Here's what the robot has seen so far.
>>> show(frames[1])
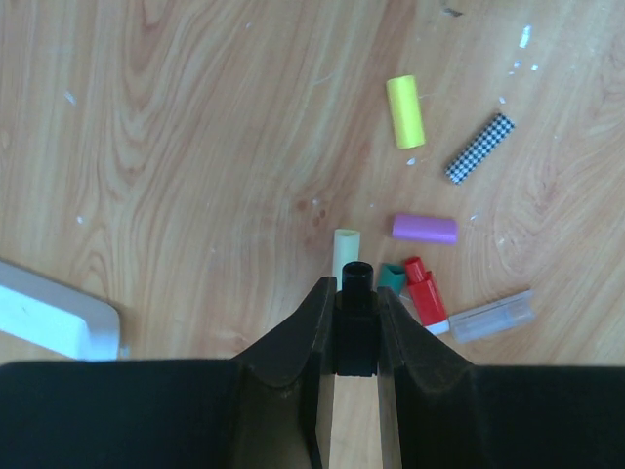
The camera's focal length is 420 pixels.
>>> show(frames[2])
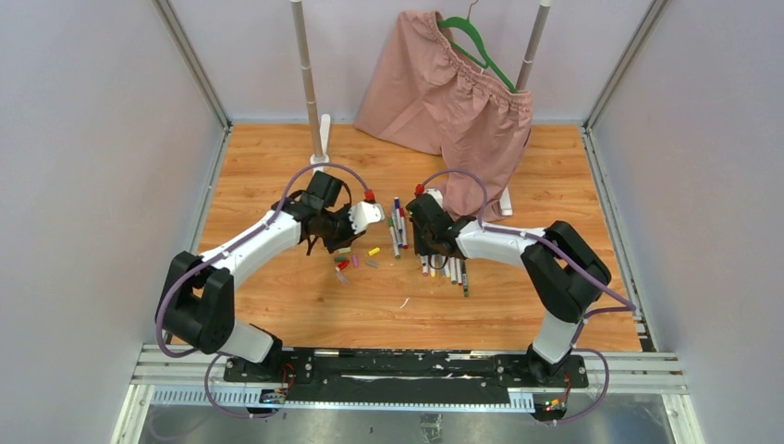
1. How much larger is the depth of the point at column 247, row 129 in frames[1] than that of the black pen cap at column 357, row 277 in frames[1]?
9.2 cm
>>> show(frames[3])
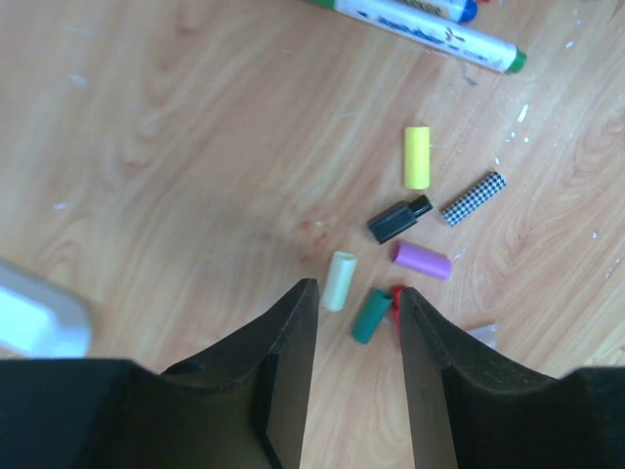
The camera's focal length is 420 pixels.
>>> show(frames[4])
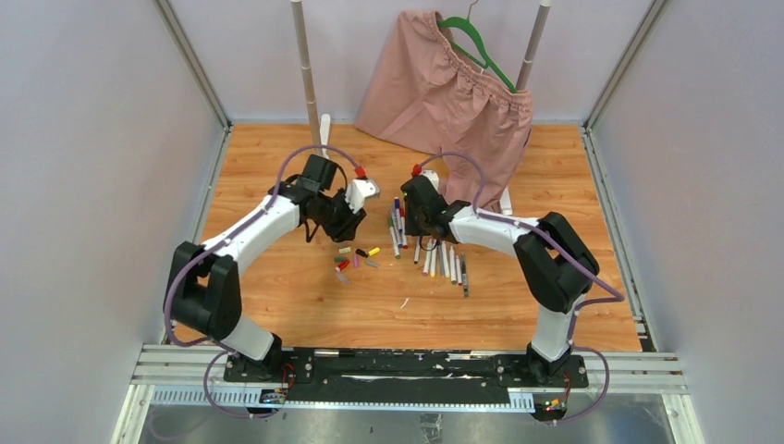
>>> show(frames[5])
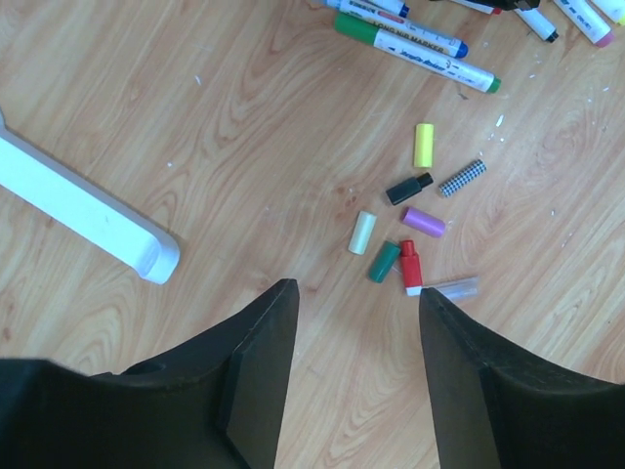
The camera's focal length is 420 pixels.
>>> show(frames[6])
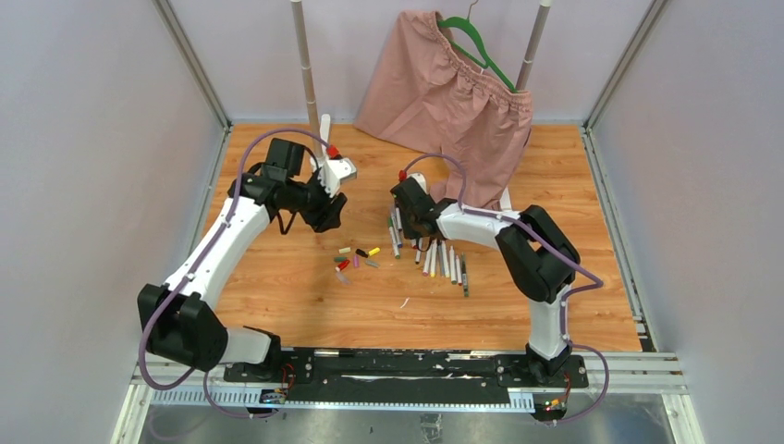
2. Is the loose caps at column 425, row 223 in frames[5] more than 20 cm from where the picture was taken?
Yes
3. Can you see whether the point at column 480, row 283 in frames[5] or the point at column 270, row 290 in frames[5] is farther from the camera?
The point at column 480, row 283 in frames[5]
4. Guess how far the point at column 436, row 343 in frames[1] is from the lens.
8.9 cm
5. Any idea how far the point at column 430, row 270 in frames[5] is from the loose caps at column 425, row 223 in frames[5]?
3.8 cm
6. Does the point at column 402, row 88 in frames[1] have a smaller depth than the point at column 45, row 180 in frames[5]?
Yes
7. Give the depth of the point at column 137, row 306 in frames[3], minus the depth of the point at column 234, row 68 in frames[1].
4.2 cm
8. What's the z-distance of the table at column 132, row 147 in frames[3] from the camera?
22.2 cm
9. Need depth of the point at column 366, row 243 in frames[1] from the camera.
21.2 cm
